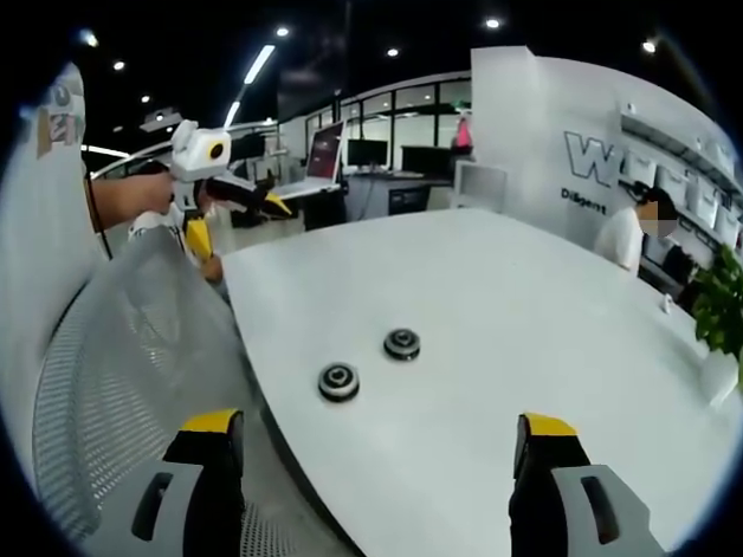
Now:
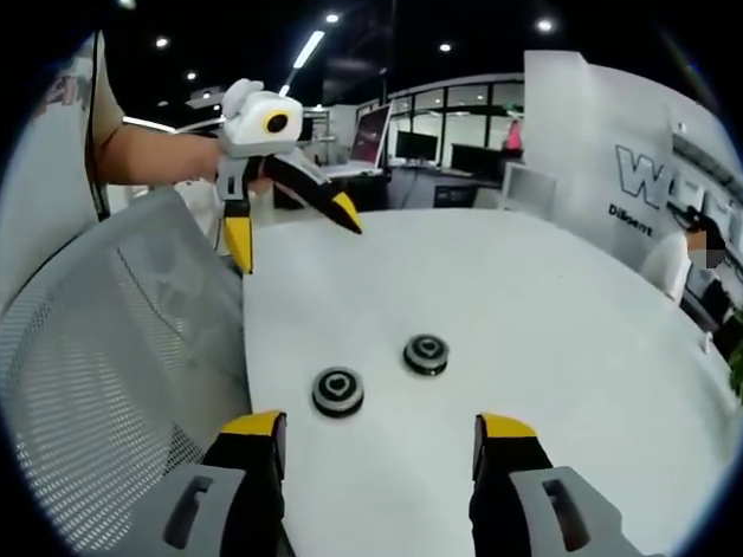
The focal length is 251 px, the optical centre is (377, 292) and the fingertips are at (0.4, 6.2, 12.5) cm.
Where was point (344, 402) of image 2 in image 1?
[344, 388]
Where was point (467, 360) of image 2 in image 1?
[440, 346]
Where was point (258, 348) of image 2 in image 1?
[260, 354]
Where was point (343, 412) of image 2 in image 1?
[345, 397]
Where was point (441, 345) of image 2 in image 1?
[413, 336]
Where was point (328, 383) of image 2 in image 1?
[331, 376]
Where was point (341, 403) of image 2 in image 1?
[342, 390]
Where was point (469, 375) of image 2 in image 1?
[444, 358]
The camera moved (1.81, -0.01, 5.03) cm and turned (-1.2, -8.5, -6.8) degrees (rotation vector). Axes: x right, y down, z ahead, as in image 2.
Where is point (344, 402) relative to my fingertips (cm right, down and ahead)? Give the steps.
Same point in image 1: (344, 388)
Lens distortion: small
Without the rotation = (344, 388) rotated by (1.2, 8.5, 6.8) degrees = (371, 379)
Parallax in x = 371 − 344 = 27 px
Pixels from centre = 371 − 377 = -6 px
Depth = (focal length × move right − pixels from centre × move ahead) ÷ parallax = (251 × 1.81 − (-6) × 5.03) ÷ 27 = (454.31 − (-30.18)) ÷ 27 = 484.49 ÷ 27 = 17.9 cm
Right of the camera ≈ -2.5 cm
Down from the camera ≈ 8.5 cm
Offset = (right, down, depth) − fingertips = (-2.5, 8.5, 17.9) − (0.4, 6.2, 12.5) = (-2.9, 2.3, 5.4) cm
Between the fingers? no
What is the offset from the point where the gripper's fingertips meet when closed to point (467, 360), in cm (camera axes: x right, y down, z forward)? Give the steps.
Same point in image 1: (440, 346)
Lens distortion: too large to triangulate
Depth ≈ 24.6 cm
Right of the camera ≈ 9.6 cm
Down from the camera ≈ 7.2 cm
Offset = (right, down, depth) − fingertips = (9.6, 7.2, 24.6) − (0.4, 6.2, 12.5) = (9.2, 1.0, 12.1) cm
Between the fingers? no
